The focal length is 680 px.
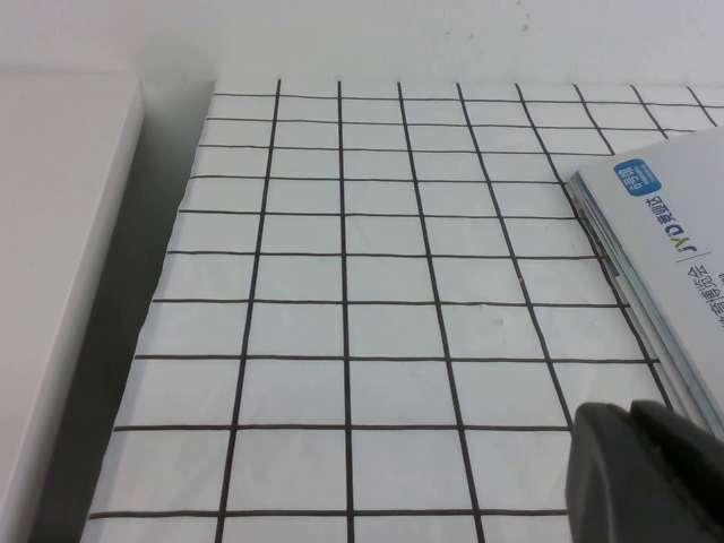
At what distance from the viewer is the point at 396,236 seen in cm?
45.6

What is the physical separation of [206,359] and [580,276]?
0.236 metres

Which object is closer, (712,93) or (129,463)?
(129,463)

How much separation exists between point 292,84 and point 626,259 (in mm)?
347

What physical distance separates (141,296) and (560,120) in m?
0.474

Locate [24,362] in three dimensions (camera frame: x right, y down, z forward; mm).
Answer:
(-171, 42, 353)

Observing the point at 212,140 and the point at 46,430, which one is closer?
the point at 46,430

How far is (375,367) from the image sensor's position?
363 millimetres

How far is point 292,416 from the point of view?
1.093ft

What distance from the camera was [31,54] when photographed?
1.995ft

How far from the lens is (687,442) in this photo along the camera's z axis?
0.094m

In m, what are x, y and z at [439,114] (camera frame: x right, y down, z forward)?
(0.072, -0.146, 0.600)

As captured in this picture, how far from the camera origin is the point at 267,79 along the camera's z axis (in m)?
0.637

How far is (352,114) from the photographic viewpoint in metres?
0.592

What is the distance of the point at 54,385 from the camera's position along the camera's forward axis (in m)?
0.355

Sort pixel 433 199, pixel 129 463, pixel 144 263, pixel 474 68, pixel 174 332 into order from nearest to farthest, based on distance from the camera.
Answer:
pixel 129 463 < pixel 174 332 < pixel 433 199 < pixel 474 68 < pixel 144 263

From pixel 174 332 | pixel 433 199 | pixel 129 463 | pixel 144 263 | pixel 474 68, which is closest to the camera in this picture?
pixel 129 463

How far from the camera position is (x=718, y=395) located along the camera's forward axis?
358 millimetres

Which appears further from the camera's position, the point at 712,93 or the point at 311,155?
the point at 712,93

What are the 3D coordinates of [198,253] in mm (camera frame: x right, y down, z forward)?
(-99, -17, 427)

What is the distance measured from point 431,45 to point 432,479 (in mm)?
433

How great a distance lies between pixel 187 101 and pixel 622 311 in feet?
1.435
